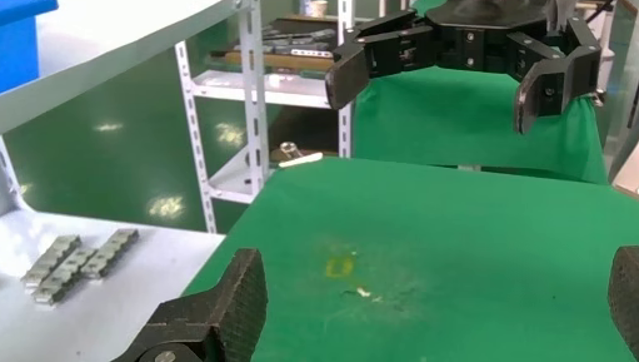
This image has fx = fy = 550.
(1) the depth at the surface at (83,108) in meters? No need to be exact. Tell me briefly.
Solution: 3.3 metres from the camera.
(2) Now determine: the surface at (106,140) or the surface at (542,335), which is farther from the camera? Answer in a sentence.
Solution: The surface at (106,140) is deeper.
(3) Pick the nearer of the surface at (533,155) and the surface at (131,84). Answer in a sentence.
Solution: The surface at (533,155) is in front.
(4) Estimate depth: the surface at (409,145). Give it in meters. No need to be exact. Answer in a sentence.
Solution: The camera is 1.5 metres from the surface at (409,145).
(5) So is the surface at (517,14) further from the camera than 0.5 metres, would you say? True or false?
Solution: false
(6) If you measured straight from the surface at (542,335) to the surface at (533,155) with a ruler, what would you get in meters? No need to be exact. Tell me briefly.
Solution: Somewhere around 0.9 metres.
